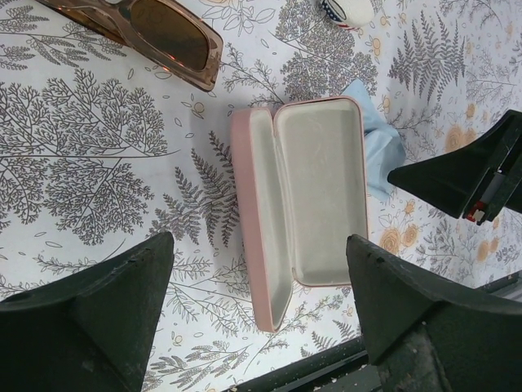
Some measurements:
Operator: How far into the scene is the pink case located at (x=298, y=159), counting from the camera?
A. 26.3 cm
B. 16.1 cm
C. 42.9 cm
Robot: A. 26.3 cm
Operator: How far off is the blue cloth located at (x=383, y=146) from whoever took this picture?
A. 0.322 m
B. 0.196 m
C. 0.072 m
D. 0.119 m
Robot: A. 0.322 m
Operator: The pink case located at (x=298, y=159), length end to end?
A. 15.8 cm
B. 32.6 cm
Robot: A. 15.8 cm
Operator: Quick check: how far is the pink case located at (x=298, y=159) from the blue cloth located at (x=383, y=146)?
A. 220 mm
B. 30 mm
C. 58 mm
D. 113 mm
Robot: D. 113 mm
